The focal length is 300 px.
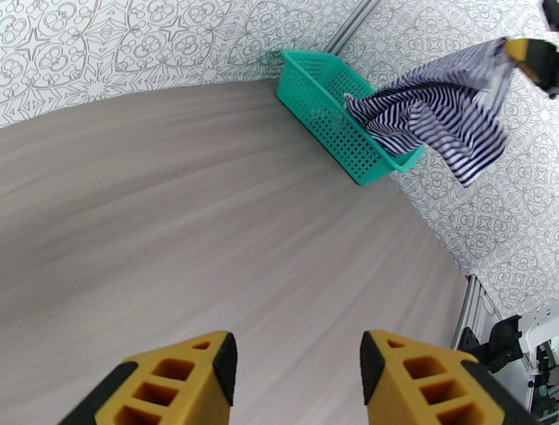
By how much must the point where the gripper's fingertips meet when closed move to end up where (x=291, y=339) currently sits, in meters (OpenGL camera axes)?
(0.001, -0.112, -0.243)

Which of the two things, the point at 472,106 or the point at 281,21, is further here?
the point at 281,21

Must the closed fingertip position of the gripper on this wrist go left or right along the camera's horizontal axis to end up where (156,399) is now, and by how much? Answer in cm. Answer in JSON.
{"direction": "left", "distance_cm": 3.8}

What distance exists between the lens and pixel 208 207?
1.264 ft

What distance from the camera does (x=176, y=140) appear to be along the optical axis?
423mm

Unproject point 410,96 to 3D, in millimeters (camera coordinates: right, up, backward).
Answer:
(188, 170, -399)

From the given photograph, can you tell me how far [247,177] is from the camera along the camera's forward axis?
1.511 feet

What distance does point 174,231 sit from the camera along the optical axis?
0.336 m

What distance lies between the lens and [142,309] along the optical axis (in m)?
0.260

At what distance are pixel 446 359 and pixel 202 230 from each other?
33.3 centimetres

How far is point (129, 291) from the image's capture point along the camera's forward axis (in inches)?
10.31

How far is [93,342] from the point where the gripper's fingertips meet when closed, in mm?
237

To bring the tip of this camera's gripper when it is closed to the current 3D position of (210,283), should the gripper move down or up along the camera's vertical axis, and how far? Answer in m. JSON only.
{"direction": "down", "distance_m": 0.039}

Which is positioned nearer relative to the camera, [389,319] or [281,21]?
[389,319]

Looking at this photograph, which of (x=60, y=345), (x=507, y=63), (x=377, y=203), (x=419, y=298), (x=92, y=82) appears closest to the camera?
(x=60, y=345)

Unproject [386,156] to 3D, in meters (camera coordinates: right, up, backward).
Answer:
(0.187, 0.097, -0.530)

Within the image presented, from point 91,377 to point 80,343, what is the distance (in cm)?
3.5

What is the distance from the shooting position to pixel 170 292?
0.947ft

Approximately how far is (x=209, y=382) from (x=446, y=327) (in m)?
0.622

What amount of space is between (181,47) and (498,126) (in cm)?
50.9

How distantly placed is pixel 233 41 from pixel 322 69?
296 millimetres

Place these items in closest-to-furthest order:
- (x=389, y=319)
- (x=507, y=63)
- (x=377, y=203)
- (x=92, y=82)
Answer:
(x=507, y=63), (x=92, y=82), (x=389, y=319), (x=377, y=203)

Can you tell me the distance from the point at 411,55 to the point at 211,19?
507mm

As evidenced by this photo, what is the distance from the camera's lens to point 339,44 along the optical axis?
0.704m

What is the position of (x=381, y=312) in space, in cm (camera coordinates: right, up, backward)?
(15.3, -17.3, -44.5)

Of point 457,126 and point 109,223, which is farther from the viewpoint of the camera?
point 457,126

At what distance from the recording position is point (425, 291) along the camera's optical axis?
1.804 feet
